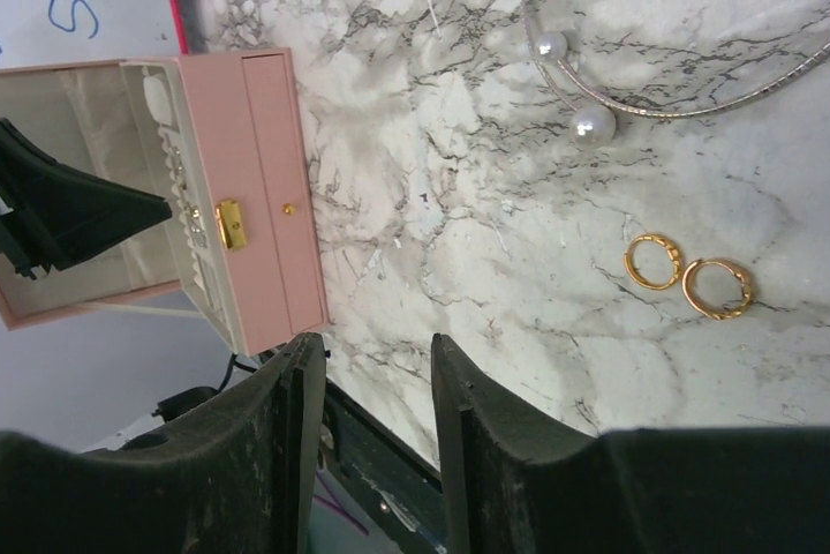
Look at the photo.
Fingers closer to the pink box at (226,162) or the pearl at (593,121)?
=> the pearl
